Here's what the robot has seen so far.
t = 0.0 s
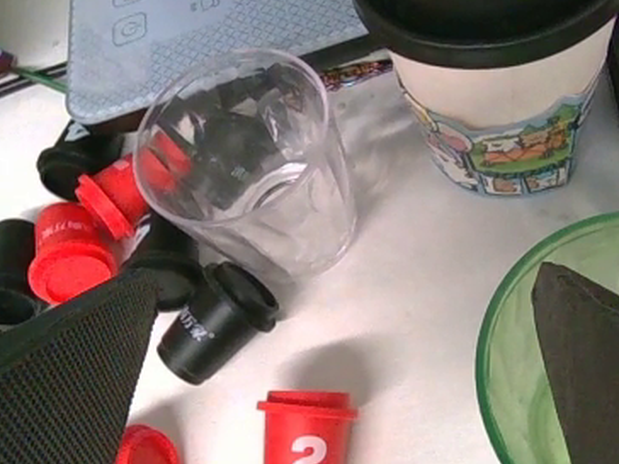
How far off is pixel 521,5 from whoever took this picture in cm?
17.1 centimetres
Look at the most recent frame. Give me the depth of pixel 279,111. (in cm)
27.6 centimetres
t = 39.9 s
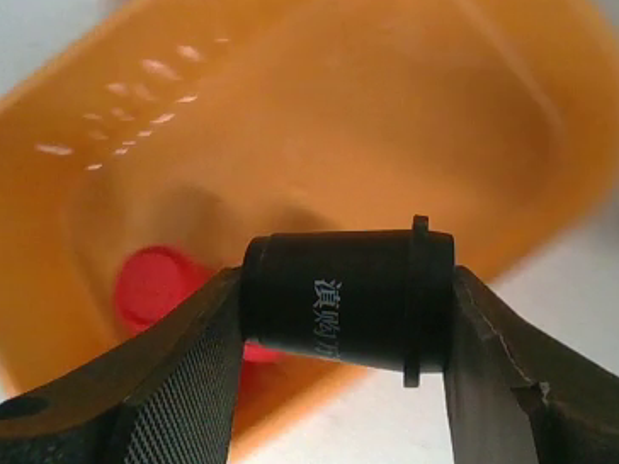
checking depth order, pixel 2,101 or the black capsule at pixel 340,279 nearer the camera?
The black capsule at pixel 340,279
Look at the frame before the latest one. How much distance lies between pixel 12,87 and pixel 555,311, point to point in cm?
35.5 centimetres
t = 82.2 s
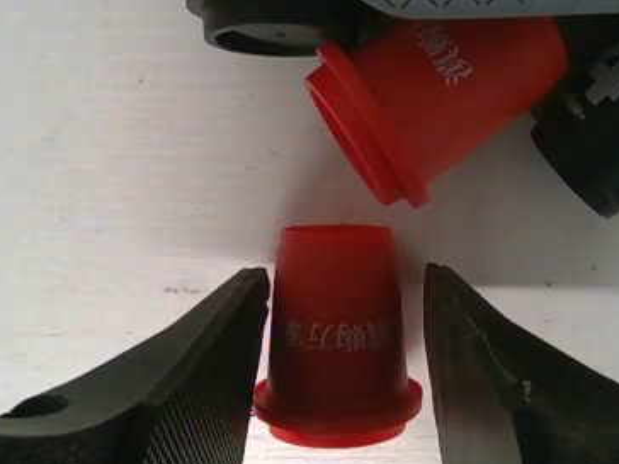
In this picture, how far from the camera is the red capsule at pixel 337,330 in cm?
13.7 centimetres
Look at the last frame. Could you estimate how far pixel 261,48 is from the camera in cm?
13.4 centimetres
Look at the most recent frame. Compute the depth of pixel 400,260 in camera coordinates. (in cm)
15.3 centimetres
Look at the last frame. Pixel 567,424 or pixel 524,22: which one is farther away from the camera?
Pixel 524,22
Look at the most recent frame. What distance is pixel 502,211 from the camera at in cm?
14.6 centimetres
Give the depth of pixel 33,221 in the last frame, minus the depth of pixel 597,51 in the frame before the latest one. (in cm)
-4.9 centimetres
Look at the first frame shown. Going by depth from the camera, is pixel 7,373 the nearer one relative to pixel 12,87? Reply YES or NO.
YES
